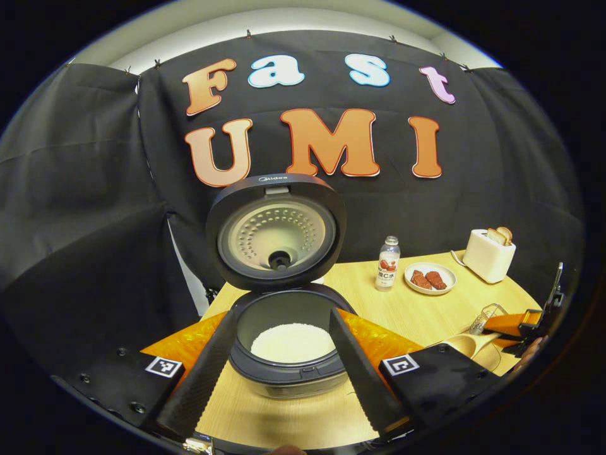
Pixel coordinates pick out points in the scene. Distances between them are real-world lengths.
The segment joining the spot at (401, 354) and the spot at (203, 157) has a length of 0.940 m.
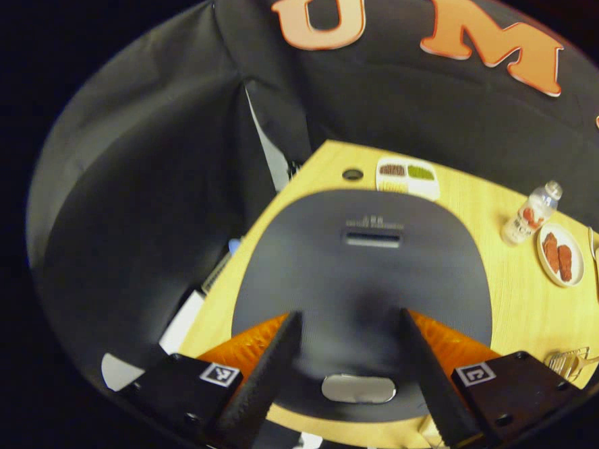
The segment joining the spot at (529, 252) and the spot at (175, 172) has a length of 1.048 m.
